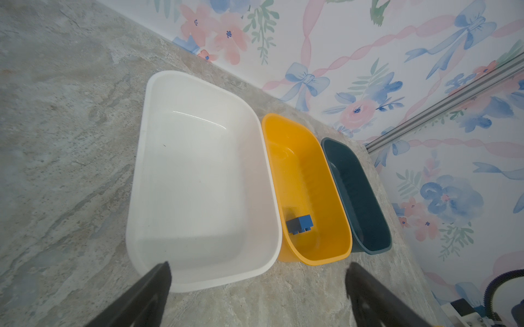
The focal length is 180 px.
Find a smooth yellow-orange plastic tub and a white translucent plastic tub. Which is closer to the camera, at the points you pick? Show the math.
Smooth yellow-orange plastic tub: at (306, 191), depth ≈ 39.7 cm
White translucent plastic tub: at (204, 218), depth ≈ 24.5 cm
Depths: 24.5 < 39.7
Closer: white translucent plastic tub
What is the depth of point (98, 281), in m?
0.17
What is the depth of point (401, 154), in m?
0.75
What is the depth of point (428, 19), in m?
0.43
